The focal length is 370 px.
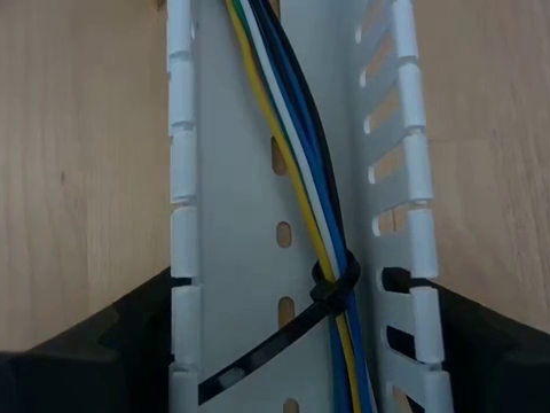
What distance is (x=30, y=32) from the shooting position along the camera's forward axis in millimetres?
118

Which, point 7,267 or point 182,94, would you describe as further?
point 7,267

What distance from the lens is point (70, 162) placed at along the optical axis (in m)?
0.11

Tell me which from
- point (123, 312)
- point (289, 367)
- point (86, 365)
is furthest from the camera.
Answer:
point (289, 367)

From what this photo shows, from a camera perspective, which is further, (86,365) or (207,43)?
(207,43)

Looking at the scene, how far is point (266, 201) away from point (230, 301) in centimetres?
2.9

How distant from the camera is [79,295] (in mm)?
105

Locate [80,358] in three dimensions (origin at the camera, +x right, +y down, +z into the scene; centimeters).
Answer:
(-2.5, 1.9, 4.6)

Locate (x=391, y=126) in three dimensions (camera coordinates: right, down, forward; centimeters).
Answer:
(2.7, -1.8, 8.8)

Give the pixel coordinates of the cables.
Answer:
(285, 126)

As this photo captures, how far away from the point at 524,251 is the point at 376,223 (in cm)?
5.0

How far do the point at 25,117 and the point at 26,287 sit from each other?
0.05 meters

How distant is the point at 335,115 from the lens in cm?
11.0

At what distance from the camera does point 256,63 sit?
0.10 metres

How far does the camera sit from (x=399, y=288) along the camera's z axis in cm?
8.9

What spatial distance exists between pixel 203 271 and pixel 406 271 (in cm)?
5.2

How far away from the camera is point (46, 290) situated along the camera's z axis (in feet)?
0.34

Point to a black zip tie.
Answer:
(336,286)

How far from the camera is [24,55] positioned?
0.382 ft
